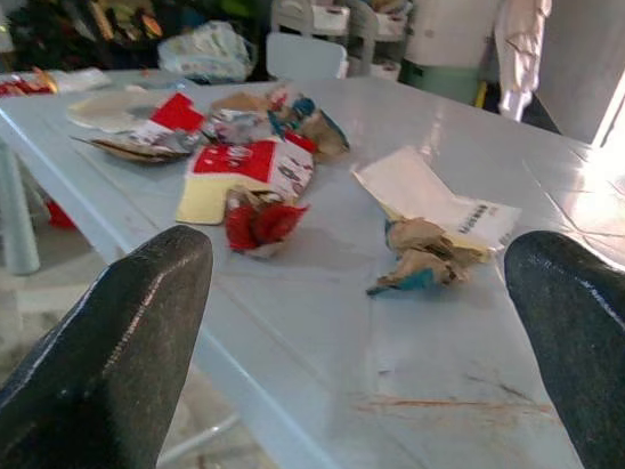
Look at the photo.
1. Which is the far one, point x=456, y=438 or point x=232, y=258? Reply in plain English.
The more distant is point x=232, y=258.
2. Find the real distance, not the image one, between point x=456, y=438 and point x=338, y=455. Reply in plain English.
Around 2.4 in.
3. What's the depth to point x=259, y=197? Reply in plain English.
It's about 14.1 in away.
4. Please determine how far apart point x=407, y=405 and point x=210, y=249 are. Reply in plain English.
The distance is about 7.3 in.
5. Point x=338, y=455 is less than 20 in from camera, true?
Yes.
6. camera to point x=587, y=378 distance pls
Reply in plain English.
It's about 2.9 in away.
